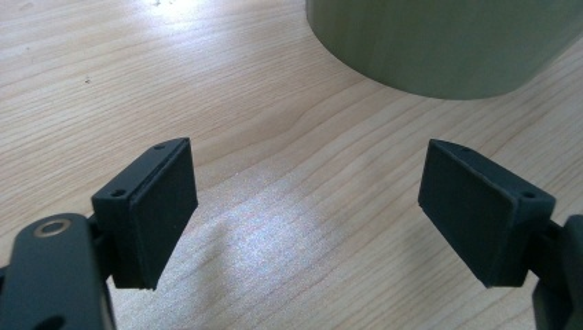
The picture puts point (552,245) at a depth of 6.4 centimetres.
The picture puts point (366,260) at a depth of 12.0 centimetres.
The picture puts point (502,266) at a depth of 7.2 centimetres.
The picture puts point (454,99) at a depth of 16.7 centimetres.
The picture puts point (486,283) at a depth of 7.5 centimetres.
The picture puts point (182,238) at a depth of 12.2 centimetres.
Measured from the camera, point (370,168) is 14.2 centimetres away.
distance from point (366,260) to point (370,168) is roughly 4.4 centimetres
